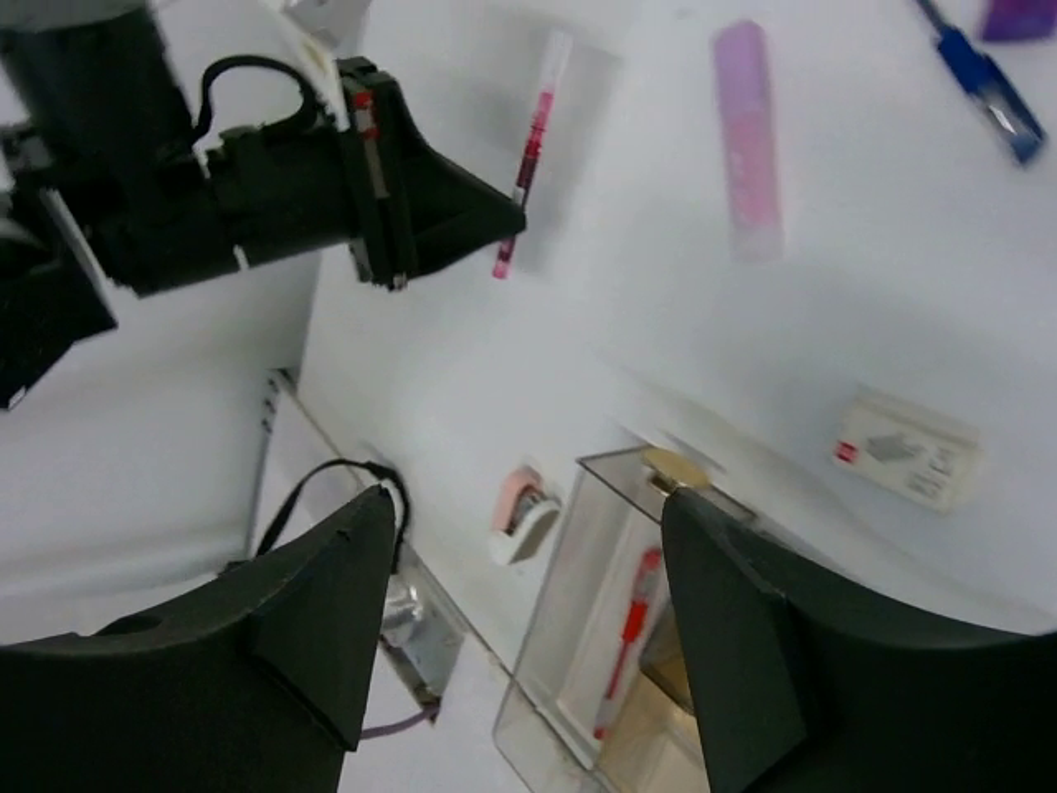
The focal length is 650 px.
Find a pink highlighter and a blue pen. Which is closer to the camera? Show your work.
Pink highlighter: at (739, 48), depth ≈ 32.8 cm
Blue pen: at (975, 70), depth ≈ 25.9 cm
Depths: 25.9 < 32.8
Closer to the camera: blue pen
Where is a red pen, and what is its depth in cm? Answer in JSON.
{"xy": [648, 579], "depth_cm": 40.6}
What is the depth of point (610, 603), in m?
0.432
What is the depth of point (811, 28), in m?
0.309
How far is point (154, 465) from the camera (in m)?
0.796
